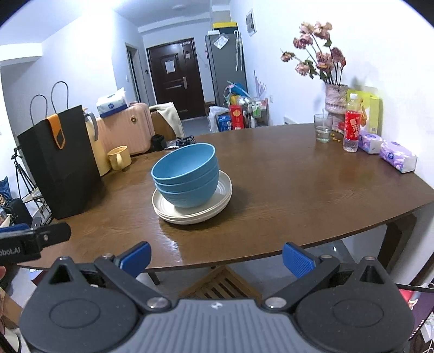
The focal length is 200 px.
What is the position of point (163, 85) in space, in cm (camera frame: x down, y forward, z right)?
(-280.2, 445.0, -136.5)

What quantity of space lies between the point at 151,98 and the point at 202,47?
1845 millimetres

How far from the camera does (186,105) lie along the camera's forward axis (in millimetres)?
4802

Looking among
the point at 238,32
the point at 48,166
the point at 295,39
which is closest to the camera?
the point at 48,166

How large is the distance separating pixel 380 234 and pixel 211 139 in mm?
915

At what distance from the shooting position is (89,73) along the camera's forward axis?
2162 millimetres

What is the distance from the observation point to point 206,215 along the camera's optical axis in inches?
16.37

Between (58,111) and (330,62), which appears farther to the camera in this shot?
(58,111)

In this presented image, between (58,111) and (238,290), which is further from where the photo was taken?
(58,111)

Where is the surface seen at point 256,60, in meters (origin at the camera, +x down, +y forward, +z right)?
(-1.765, 2.161, 0.516)

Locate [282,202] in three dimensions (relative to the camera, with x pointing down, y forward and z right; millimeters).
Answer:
(15, 466, 155)

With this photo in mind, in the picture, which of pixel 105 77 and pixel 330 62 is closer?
pixel 330 62

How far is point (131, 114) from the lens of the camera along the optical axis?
794 millimetres

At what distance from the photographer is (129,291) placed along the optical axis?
59 millimetres

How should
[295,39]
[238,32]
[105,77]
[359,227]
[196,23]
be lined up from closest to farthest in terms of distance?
1. [359,227]
2. [295,39]
3. [105,77]
4. [238,32]
5. [196,23]

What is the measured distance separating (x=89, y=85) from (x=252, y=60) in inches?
96.61

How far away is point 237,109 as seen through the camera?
2.13 meters

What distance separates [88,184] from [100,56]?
2.79 m

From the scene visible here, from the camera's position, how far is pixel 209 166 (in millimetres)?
390

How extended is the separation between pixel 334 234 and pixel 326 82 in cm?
82.9

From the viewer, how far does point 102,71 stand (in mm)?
2211

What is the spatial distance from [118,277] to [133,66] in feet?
15.49

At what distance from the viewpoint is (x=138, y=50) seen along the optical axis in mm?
3391
